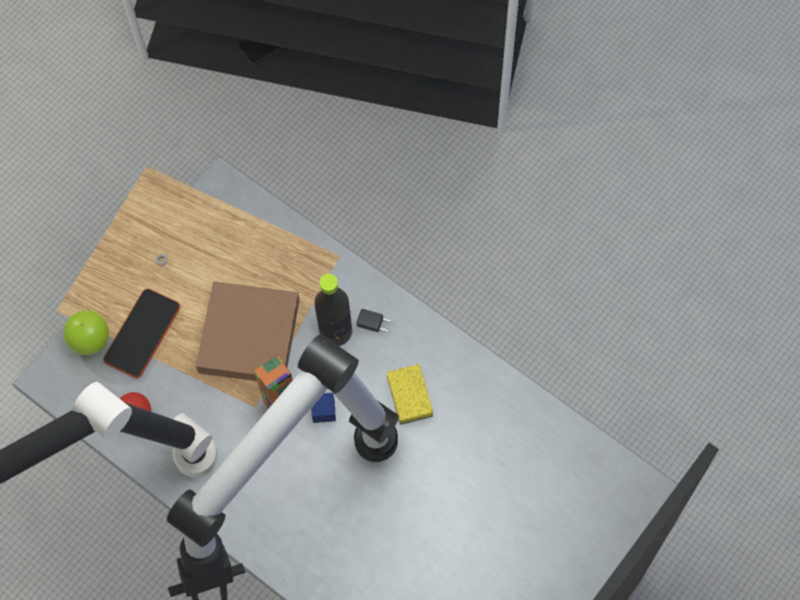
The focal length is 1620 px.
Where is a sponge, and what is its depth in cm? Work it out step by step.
Pixel: (409, 394)
Opposite edges: (402, 368), (417, 420)
Apparent size = √((417 - 402)² + (420 - 368)²) = 54 px
Actual size ≈ 9.7 cm
Depth = focal length · actual size / apparent size = 1620 · 9.7 / 54 = 291.0 cm
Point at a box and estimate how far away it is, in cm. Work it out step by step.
Pixel: (246, 329)
Opposite edges: (239, 378), (256, 287)
Apparent size = √((256 - 239)² + (378 - 287)²) = 93 px
Actual size ≈ 17.0 cm
Depth = focal length · actual size / apparent size = 1620 · 17.0 / 93 = 296.1 cm
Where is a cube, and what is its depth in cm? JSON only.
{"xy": [324, 409], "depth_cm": 281.4}
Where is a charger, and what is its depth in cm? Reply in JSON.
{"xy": [371, 320], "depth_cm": 289.8}
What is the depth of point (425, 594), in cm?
273.4
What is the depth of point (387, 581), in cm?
274.3
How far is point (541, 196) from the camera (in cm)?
383.6
